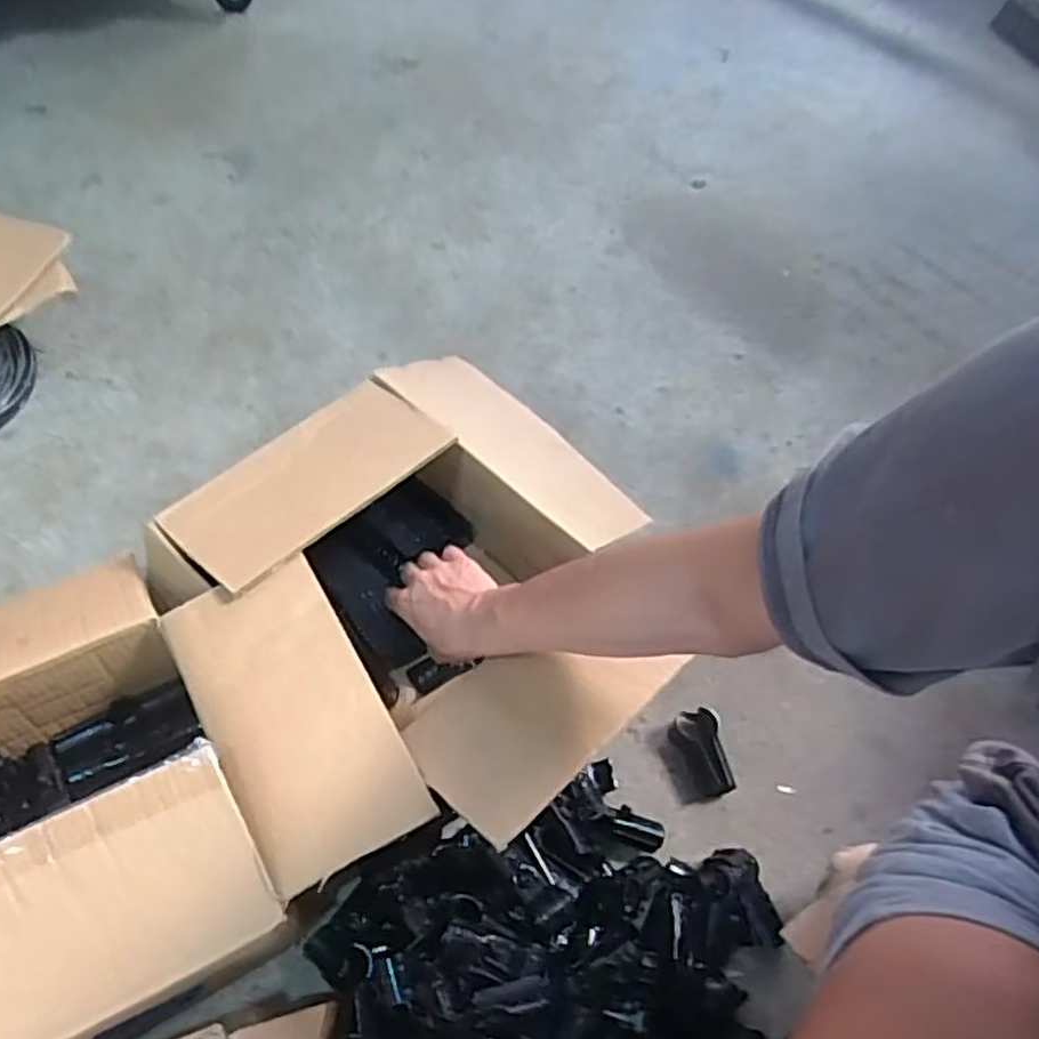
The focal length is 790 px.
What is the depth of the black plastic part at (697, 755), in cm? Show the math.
Edges: (683, 711), (710, 803)
Physical span ≈ 9.3 cm
Span in the image = √((710 − 683)² + (803 − 711)²) = 96 px
Distance = focal length × physical span / span in the image = 790 × 9.3 / 96 = 76.5 cm
